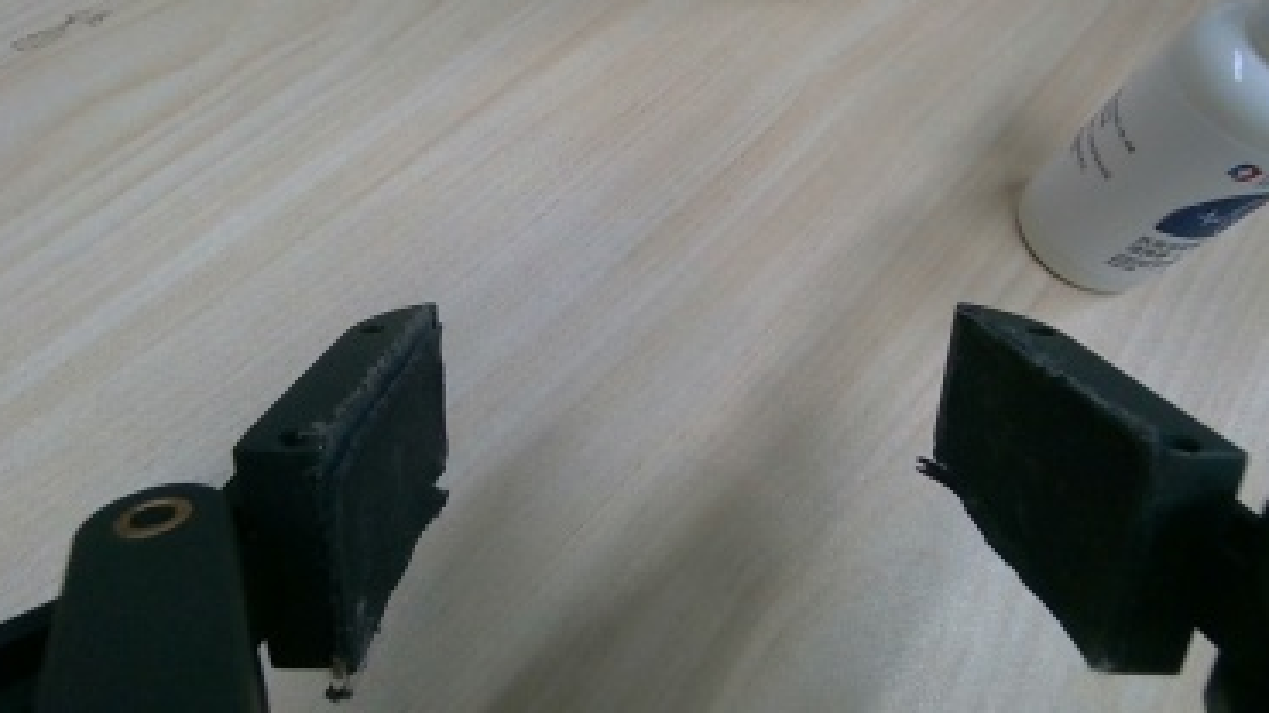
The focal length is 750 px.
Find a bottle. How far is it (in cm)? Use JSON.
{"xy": [1205, 149], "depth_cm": 11.6}
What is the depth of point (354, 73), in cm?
15.6
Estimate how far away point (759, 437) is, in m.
0.13
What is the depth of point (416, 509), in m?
0.09
